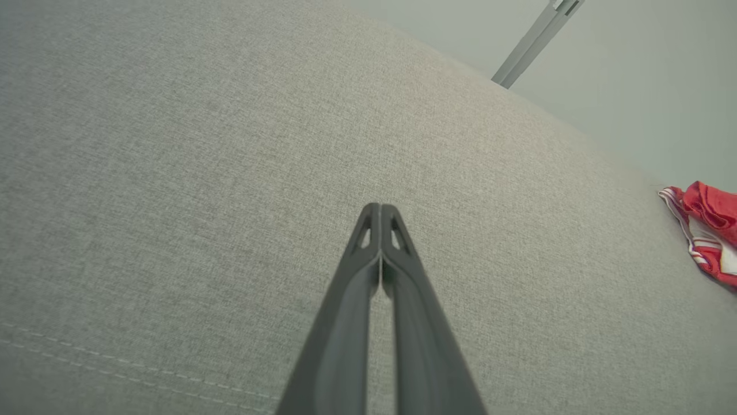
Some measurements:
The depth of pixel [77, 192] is 138 mm.
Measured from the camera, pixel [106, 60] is 182 mm away.
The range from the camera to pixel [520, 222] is 238 mm.
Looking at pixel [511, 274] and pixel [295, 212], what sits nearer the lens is pixel [295, 212].
